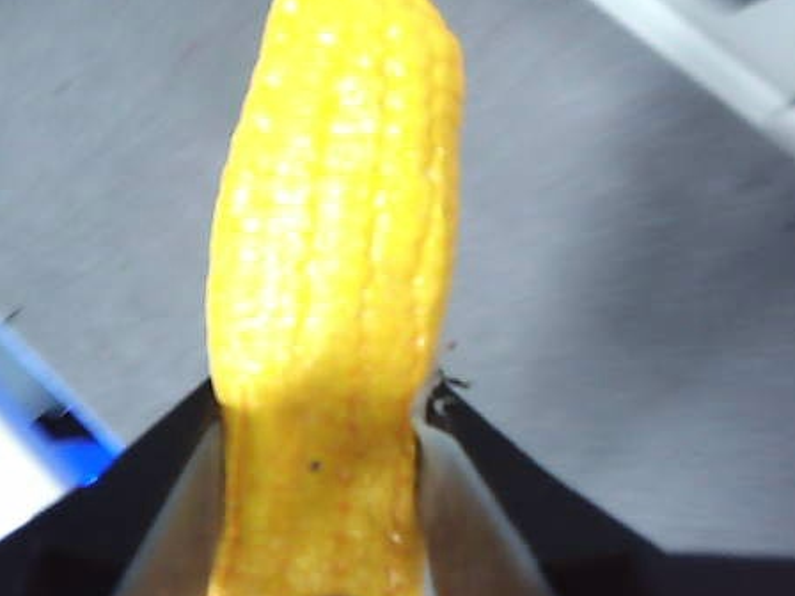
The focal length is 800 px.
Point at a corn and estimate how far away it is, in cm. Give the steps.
Location: (336, 206)
Edge pixels: (208, 298), (441, 318)
Apparent span = √((441 - 208)² + (318 - 298)²) = 234 px
Actual span ≈ 3.4 cm
Distance from the camera = focal length · actual span / apparent span = 800 · 3.4 / 234 = 11.6 cm
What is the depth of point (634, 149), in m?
0.320
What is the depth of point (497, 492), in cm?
9.3
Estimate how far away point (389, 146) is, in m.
0.111
